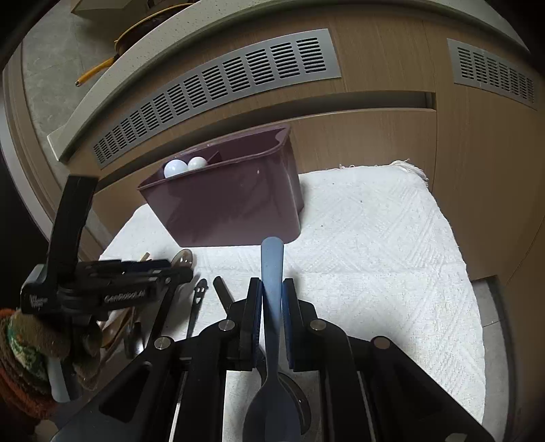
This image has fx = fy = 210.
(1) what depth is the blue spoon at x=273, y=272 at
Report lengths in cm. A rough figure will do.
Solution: ~12cm
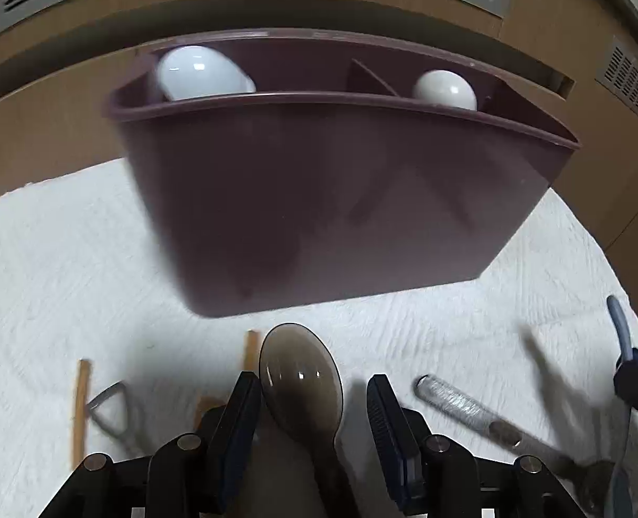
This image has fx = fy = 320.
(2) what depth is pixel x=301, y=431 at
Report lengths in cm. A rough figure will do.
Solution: ~11cm
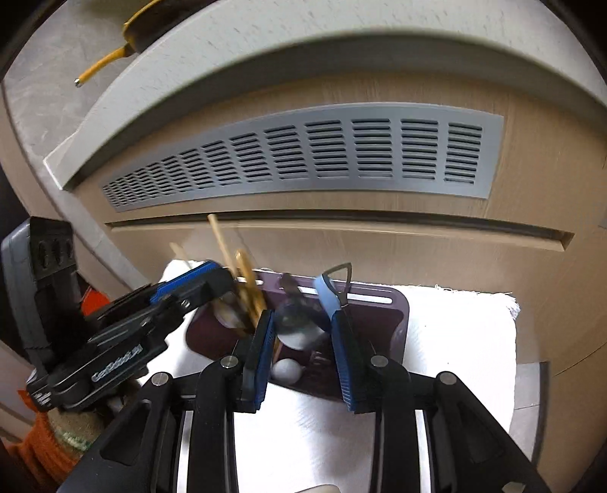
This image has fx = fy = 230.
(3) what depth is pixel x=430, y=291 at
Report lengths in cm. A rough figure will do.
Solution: ~27cm
